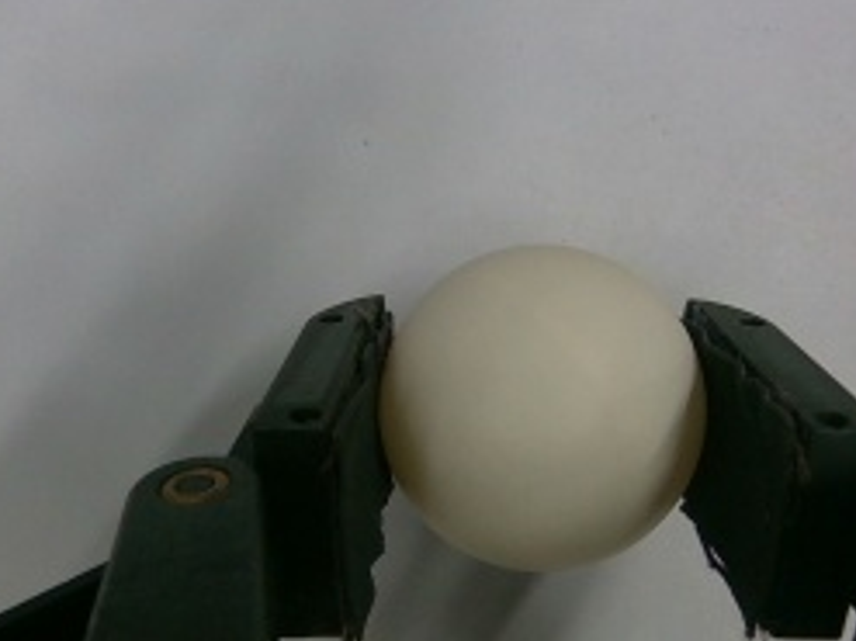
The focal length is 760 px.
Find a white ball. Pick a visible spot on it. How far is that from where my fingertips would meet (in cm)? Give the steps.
Where the fingertips would meet: pixel (528, 386), depth ≈ 11.4 cm
White ball: pixel (542, 386), depth ≈ 7.1 cm
Ahead = object depth - fingertip depth = 7.1 - 11.4 = -4.3 cm
Right of the fingertips ≈ -0.2 cm
Down from the fingertips ≈ -0.3 cm
Distance = √(ahead² + right² + down²) = √((-4.3)² + (-0.2)² + (-0.3)²) = 4.3 cm
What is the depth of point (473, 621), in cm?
12.1
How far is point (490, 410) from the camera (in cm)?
7.2
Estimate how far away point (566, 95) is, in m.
0.136
